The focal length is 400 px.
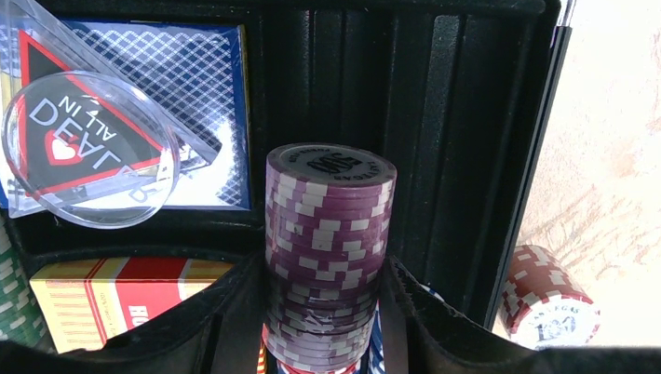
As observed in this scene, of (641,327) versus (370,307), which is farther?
(641,327)

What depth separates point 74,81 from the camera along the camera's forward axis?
0.384 feet

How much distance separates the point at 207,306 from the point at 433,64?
0.111 meters

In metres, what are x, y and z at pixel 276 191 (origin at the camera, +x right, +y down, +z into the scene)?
(-0.015, 0.001, 0.114)

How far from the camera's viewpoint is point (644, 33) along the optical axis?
15.5cm

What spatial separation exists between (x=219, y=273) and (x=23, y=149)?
8.0 cm

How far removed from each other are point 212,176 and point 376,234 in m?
0.063

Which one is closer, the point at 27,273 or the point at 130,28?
the point at 130,28

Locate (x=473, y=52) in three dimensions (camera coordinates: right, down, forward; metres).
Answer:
(0.052, -0.049, 0.143)

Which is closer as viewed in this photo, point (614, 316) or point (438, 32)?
point (438, 32)

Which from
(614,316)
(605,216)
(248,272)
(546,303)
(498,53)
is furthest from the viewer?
(614,316)

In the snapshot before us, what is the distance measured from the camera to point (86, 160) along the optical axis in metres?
0.126

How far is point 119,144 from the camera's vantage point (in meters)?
0.125

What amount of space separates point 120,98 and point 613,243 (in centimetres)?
22.8

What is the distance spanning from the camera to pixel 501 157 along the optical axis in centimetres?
14.8

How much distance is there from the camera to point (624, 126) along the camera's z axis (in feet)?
0.561

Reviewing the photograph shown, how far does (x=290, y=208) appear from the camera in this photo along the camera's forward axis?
0.365 feet

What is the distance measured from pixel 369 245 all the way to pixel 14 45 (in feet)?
0.378

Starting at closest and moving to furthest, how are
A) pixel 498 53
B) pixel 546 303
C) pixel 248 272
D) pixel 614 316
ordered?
pixel 248 272, pixel 498 53, pixel 546 303, pixel 614 316

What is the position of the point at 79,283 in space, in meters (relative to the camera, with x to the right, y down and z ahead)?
(-0.101, 0.039, 0.163)

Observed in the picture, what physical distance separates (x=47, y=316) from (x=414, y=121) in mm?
173

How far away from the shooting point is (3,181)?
0.142m

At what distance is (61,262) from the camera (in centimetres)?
17.2
